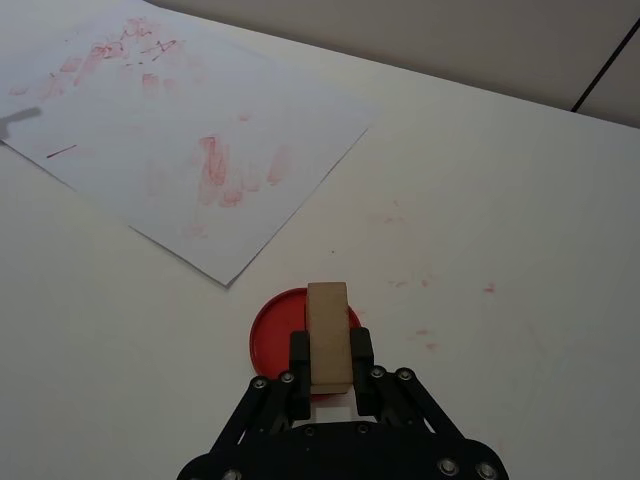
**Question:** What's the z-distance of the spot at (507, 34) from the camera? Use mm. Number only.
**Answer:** 360

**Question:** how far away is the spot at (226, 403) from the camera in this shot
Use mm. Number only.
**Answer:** 211

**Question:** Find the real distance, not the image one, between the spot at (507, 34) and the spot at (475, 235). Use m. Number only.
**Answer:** 0.215

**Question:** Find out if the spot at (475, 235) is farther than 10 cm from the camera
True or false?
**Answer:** True.

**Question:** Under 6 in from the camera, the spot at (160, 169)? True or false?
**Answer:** False.

